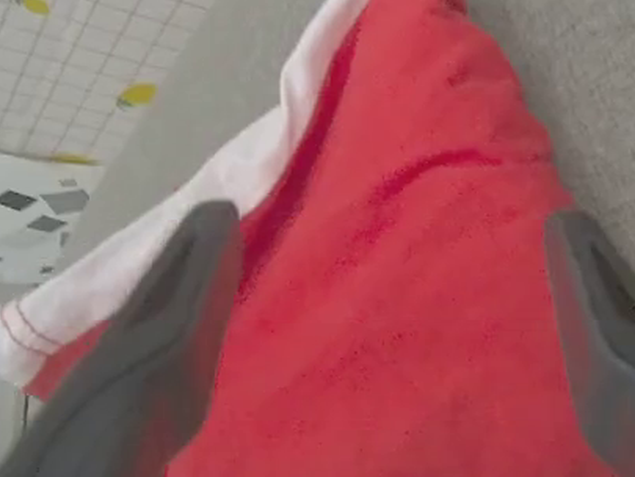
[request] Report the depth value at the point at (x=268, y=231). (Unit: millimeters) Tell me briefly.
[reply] Measured from the camera, the point at (x=268, y=231) is 208 millimeters away.
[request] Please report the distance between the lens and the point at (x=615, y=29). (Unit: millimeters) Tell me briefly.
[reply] Measured from the camera, the point at (x=615, y=29) is 158 millimeters away.
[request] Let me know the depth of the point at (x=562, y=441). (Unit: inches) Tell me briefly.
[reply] From the lens, the point at (x=562, y=441) is about 5.2 inches away.
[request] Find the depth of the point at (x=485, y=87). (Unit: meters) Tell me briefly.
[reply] The point at (x=485, y=87) has a depth from the camera of 0.162 meters.
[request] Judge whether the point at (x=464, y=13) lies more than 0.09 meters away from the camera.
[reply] yes
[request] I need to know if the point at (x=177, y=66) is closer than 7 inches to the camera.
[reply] no
